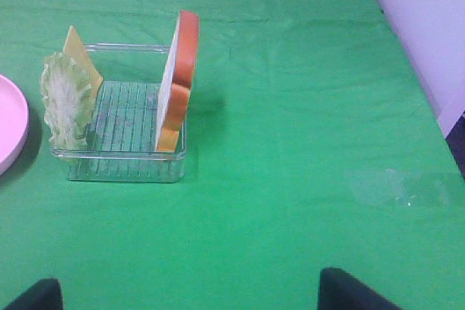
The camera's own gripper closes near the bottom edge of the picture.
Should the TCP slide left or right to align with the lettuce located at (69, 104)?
left
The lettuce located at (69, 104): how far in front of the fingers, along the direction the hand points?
That'd be 14.1 in.
